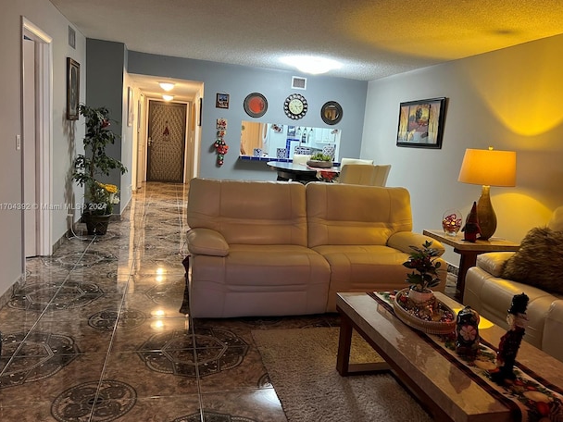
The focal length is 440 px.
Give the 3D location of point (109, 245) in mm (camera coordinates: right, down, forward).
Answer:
(-1862, 376, 4765)

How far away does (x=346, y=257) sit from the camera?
3264 millimetres

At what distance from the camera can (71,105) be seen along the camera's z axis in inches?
188

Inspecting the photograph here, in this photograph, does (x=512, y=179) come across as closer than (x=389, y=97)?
Yes

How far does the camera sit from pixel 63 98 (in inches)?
178

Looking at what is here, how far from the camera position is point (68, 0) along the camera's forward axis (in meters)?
3.89

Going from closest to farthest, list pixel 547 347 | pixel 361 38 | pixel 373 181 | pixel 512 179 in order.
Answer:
pixel 547 347 < pixel 512 179 < pixel 361 38 < pixel 373 181

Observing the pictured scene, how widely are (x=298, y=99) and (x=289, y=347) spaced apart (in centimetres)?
521

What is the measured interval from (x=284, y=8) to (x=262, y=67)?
126 inches

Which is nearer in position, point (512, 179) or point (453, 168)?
point (512, 179)

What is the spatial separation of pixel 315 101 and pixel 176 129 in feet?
16.6

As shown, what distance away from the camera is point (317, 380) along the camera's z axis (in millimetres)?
2354

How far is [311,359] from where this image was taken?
2.58 meters

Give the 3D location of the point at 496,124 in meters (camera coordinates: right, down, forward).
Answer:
(2.15, -0.87, 4.36)

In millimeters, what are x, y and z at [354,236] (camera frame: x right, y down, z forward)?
(611, 214, 3680)

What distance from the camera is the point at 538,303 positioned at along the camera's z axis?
259cm

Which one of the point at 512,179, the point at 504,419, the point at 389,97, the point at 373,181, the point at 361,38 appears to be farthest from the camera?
the point at 389,97

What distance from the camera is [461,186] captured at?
484 cm

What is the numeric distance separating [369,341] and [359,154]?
18.8ft

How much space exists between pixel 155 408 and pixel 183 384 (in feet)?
0.74

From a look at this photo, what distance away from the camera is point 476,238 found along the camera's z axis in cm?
368

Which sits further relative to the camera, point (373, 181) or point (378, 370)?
point (373, 181)

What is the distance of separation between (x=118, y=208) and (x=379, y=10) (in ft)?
14.2
